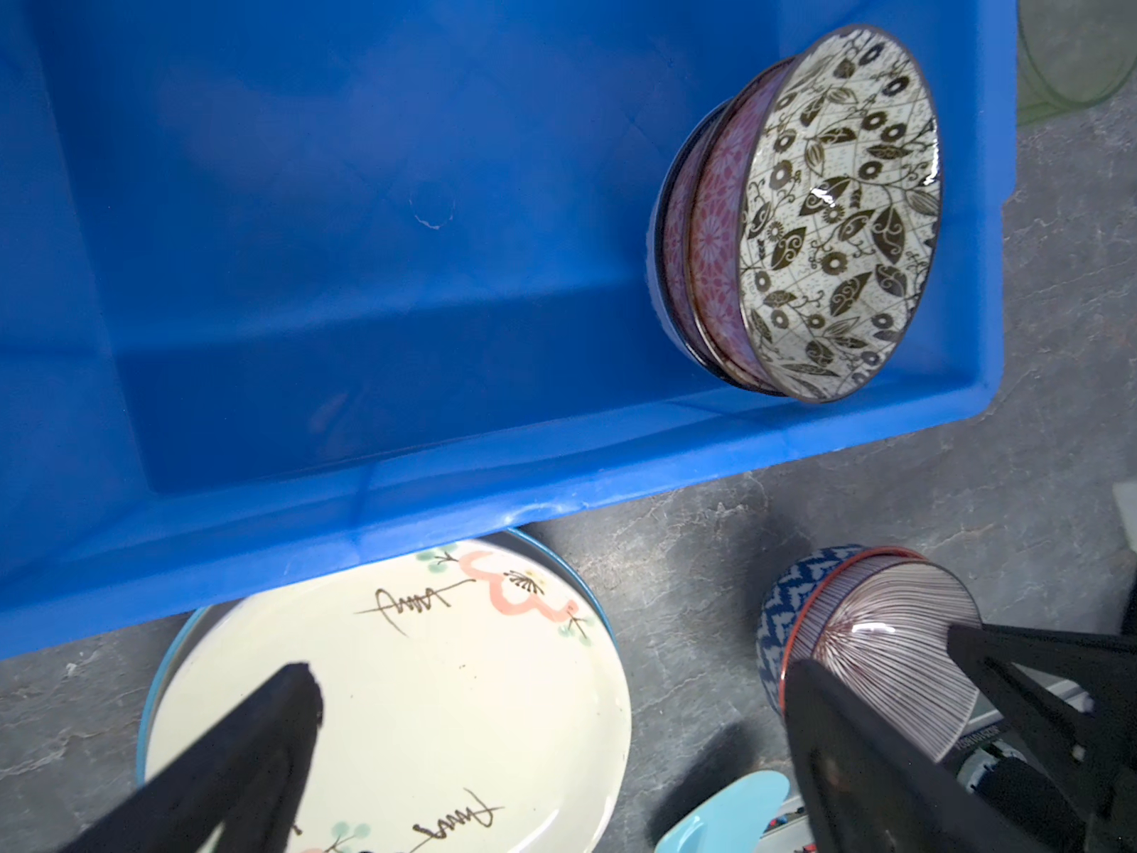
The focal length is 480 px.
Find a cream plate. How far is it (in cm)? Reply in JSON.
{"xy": [458, 652], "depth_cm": 21.8}
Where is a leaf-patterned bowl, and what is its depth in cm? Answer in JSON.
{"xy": [838, 226], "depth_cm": 21.8}
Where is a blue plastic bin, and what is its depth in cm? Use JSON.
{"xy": [255, 333], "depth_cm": 20.8}
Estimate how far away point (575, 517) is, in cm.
26.1
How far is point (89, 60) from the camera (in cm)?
18.5
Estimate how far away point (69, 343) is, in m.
0.17
